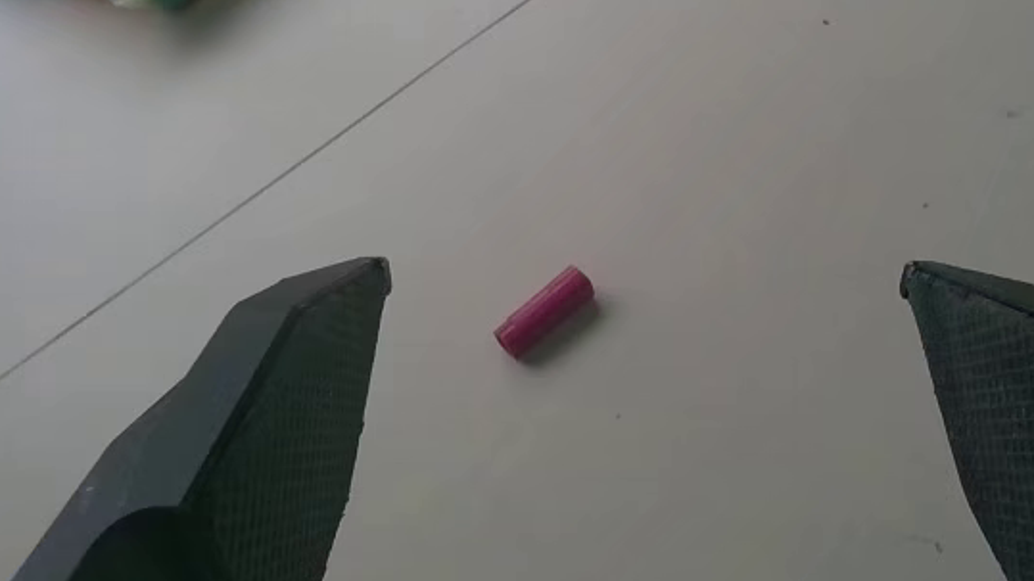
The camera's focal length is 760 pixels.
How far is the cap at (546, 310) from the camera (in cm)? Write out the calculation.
Actual size ≈ 3.2 cm
Edge pixels: (503, 347), (585, 278)
Size in the image = √((585 − 503)² + (347 − 278)²) = 107 px
Distance = focal length × actual size / size in the image = 760 × 3.2 / 107 = 22.7 cm
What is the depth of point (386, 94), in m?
0.32
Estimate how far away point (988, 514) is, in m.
0.08
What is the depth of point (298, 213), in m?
0.28
